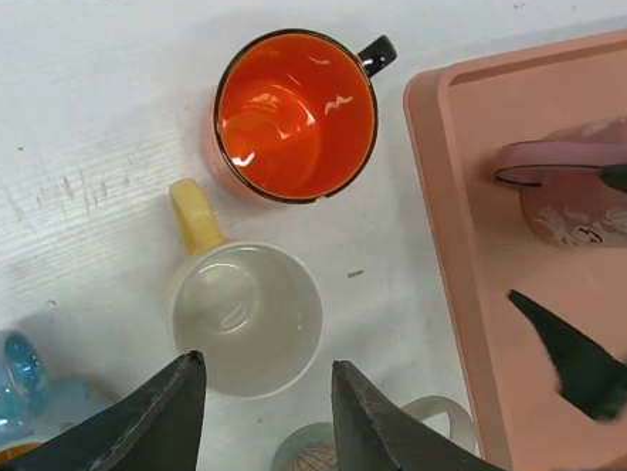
Prompt: Would translating the black handle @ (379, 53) in the image's +x direction increase its horizontal distance from the gripper? Reply YES or NO.
Response: YES

Prompt: In camera terms, the target is the orange mug @ (291, 131): what left/right, up/down and forward/back move should the black handle @ (379, 53) make to get there?
Response: 1.9 inches left; 1.0 inches down; 2.4 inches forward

